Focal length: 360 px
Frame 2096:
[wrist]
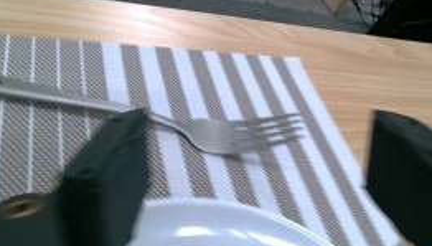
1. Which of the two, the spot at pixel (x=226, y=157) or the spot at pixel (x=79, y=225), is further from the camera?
The spot at pixel (x=226, y=157)
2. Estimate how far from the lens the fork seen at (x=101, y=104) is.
0.191 m
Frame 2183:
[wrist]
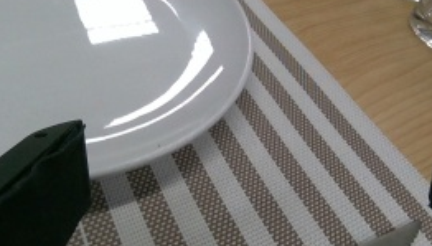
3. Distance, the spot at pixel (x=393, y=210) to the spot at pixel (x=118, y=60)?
0.162 m
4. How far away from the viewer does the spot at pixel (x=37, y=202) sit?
0.068 m
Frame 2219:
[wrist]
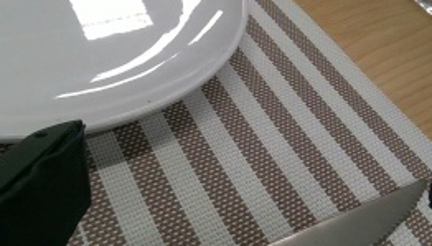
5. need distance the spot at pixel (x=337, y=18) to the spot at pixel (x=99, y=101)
0.163 m
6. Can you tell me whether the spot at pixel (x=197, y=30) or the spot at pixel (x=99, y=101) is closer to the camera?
The spot at pixel (x=99, y=101)
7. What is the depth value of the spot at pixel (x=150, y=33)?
0.186 m
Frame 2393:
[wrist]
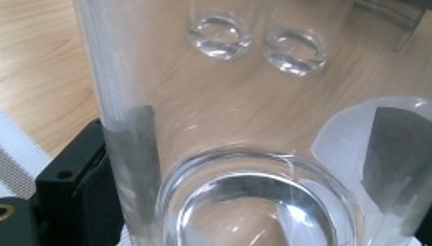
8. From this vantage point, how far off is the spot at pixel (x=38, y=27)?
0.295 m
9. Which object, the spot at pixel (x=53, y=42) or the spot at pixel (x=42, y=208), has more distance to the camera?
The spot at pixel (x=53, y=42)
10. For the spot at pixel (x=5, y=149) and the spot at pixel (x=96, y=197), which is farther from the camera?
The spot at pixel (x=5, y=149)
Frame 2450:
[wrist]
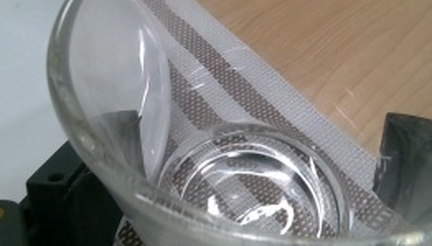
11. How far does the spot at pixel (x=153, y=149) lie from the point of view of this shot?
0.113 m
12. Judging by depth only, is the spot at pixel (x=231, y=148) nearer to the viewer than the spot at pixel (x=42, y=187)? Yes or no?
No
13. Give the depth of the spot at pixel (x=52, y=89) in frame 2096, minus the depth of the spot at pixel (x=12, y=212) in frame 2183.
0.123 m
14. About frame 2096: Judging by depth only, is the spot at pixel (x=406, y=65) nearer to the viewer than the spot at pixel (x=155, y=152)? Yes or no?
No
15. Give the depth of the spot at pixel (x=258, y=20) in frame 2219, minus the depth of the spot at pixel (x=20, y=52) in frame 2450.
0.049 m
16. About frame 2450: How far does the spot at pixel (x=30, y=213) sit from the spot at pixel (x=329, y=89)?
0.126 m
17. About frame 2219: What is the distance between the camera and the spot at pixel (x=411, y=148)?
0.172 m
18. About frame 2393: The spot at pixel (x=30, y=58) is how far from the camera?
0.263 m
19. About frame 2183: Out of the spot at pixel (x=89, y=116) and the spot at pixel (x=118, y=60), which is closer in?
The spot at pixel (x=89, y=116)
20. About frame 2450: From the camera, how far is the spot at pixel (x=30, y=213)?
0.071 m
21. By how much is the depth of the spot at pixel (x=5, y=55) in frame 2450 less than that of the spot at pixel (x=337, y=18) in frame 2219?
0.066 m
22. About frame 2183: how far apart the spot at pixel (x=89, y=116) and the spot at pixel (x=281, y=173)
0.096 m
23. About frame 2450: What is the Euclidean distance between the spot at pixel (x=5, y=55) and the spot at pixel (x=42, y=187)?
0.121 m
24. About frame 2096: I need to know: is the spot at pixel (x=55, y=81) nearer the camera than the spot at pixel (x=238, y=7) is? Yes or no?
Yes
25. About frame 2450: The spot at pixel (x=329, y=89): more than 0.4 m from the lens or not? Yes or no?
No
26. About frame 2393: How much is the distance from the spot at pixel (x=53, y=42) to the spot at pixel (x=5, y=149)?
0.114 m
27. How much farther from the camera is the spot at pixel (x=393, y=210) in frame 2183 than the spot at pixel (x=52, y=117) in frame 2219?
0.042 m
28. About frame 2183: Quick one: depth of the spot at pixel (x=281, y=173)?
0.173 m
